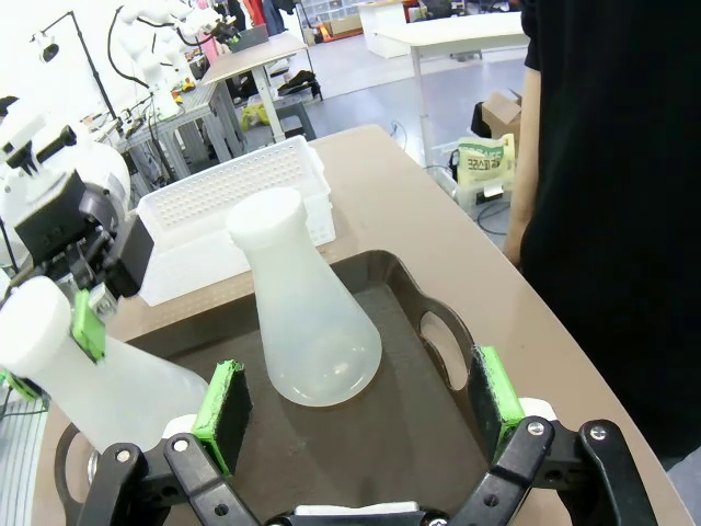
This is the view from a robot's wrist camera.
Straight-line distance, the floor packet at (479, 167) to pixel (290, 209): 1734 mm.
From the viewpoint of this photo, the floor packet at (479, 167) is 1765 mm away.
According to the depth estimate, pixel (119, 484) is 74 mm from the camera.
